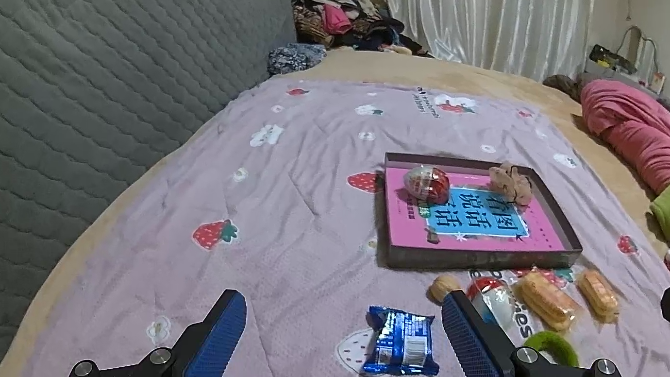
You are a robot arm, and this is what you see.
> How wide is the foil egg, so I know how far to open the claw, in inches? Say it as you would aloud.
three inches
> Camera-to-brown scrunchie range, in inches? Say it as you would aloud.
seventeen inches
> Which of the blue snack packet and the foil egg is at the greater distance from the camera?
the foil egg
